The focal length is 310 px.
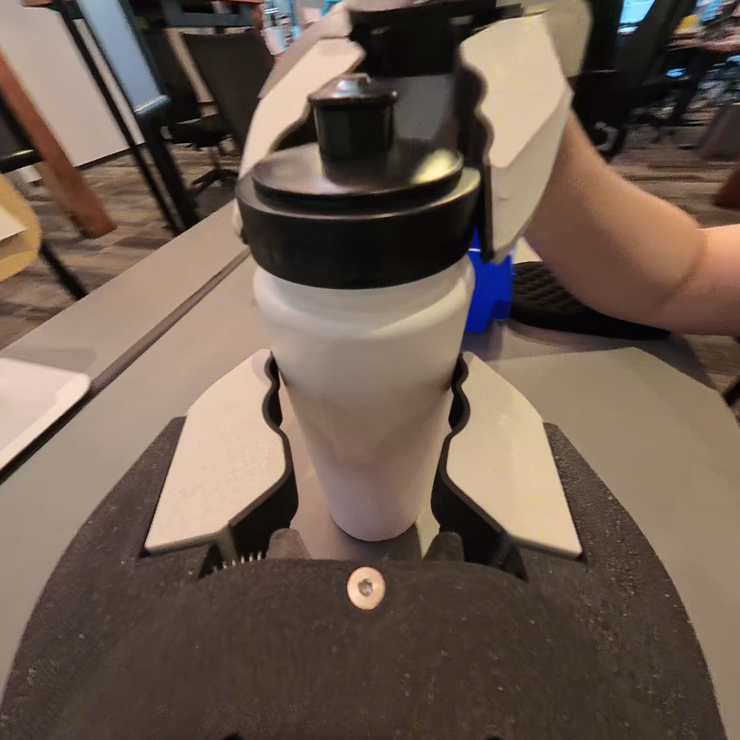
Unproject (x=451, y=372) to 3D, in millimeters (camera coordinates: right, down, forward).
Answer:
(29, 1, 113)

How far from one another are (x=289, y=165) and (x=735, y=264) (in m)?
0.382

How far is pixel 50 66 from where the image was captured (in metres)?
3.321

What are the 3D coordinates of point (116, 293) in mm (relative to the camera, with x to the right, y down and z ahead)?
(-368, -112, 451)

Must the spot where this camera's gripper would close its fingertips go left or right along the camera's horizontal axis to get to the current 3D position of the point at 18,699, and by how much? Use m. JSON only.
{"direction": "left", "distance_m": 0.045}

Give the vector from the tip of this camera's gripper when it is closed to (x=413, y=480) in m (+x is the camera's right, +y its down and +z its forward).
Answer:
(0.022, 0.061, 0.006)

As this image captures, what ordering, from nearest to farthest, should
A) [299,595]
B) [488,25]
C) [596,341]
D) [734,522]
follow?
1. [299,595]
2. [488,25]
3. [734,522]
4. [596,341]

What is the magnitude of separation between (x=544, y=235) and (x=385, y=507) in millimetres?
265

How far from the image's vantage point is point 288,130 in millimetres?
102

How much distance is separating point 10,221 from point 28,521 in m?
0.230

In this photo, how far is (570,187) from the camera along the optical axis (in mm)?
240

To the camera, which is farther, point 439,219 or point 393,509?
point 393,509

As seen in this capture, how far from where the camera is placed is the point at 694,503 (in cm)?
21.9

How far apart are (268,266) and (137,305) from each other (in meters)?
0.461

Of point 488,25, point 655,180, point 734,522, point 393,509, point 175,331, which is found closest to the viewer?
point 488,25

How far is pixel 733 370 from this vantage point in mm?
1196

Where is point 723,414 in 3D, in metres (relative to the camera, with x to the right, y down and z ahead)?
(0.305, 0.039, 0.268)

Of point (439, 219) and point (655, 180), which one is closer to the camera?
point (439, 219)

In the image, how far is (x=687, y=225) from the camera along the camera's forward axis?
0.888 ft

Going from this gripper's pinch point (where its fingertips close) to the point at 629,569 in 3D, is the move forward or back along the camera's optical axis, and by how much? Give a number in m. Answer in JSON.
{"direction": "back", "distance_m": 0.088}

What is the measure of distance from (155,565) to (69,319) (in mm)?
515

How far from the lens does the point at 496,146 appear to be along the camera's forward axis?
3.19 inches

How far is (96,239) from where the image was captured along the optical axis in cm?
237.2

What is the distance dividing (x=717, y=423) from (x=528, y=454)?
1.027 feet

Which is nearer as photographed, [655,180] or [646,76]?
[646,76]

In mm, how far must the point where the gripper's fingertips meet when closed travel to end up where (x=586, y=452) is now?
217

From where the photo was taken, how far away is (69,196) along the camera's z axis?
2.162 m
